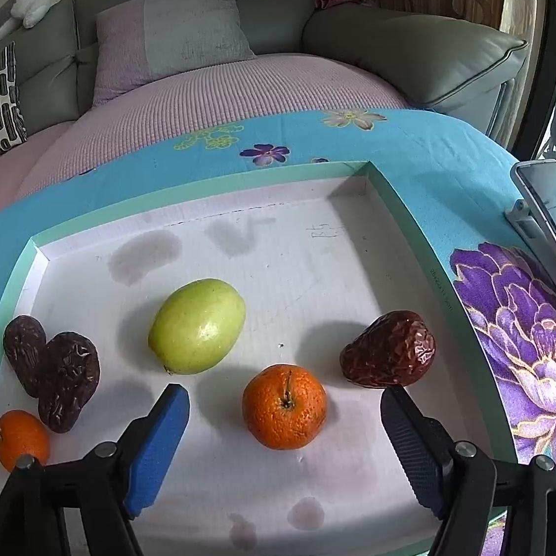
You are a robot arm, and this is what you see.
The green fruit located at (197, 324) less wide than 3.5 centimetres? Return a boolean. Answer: false
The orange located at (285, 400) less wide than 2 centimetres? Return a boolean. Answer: false
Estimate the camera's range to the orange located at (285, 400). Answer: 11.1 centimetres
